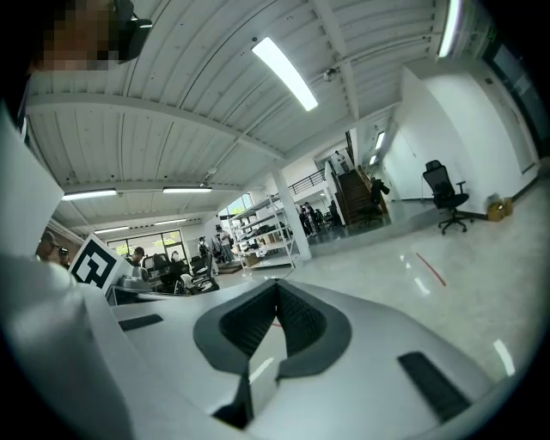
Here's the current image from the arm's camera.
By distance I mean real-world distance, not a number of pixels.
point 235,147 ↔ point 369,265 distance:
3.22 meters
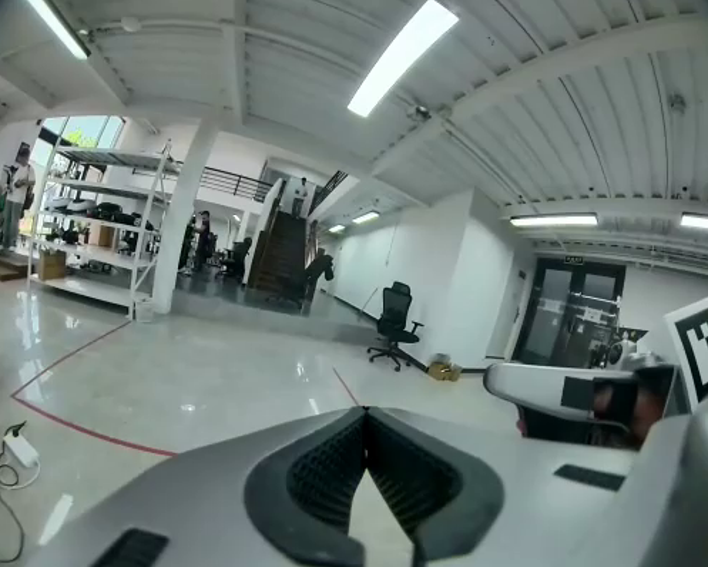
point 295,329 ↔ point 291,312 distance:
0.30 meters
